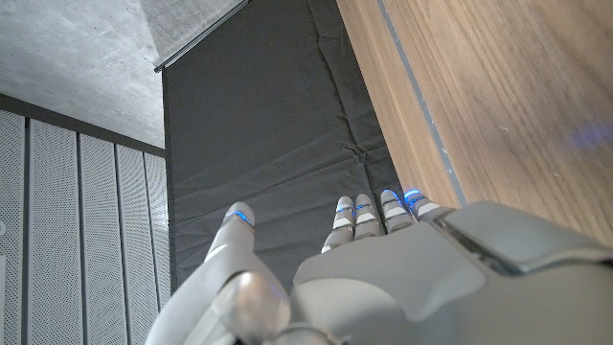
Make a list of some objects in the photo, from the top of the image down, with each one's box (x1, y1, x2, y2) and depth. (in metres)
brown wooden panel: [338, 0, 458, 206]; 0.343 m
black fabric curtain: [164, 0, 401, 291]; 0.776 m

